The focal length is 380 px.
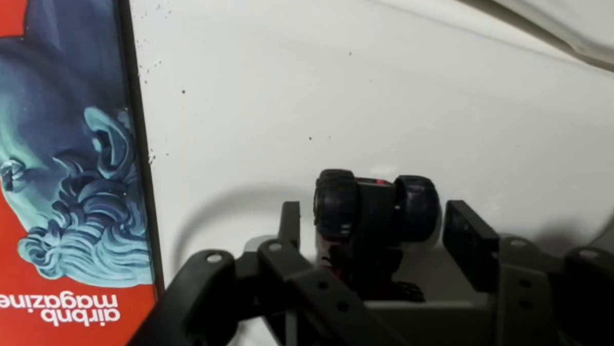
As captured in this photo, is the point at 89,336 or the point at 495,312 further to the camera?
the point at 89,336

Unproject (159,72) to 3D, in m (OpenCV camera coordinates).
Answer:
(-0.070, -0.048, 0.178)

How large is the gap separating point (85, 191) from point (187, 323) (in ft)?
0.426

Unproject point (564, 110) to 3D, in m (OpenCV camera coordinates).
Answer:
(0.129, -0.031, 0.189)

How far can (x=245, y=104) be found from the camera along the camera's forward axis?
0.184m

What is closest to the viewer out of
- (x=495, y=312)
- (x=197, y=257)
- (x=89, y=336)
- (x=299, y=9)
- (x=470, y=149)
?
(x=495, y=312)

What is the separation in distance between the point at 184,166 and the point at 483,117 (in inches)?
6.05

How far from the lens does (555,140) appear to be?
193 mm

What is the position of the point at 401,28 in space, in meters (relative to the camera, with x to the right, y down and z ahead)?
(0.044, -0.067, 0.175)

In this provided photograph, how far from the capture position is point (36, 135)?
17.6cm

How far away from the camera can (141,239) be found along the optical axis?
0.645 ft

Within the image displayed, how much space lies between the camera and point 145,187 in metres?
0.195

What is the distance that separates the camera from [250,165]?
19.4 centimetres

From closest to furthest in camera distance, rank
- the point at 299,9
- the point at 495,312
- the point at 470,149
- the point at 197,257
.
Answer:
the point at 495,312, the point at 197,257, the point at 299,9, the point at 470,149

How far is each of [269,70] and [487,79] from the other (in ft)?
0.346

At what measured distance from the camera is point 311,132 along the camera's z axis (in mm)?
189

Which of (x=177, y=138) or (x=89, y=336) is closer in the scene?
(x=177, y=138)

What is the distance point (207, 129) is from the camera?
7.36 inches

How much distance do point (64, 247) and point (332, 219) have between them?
14.2cm

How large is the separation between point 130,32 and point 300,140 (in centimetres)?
9.2

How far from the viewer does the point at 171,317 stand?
90mm

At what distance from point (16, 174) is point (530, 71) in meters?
0.253

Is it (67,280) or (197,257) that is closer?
(197,257)
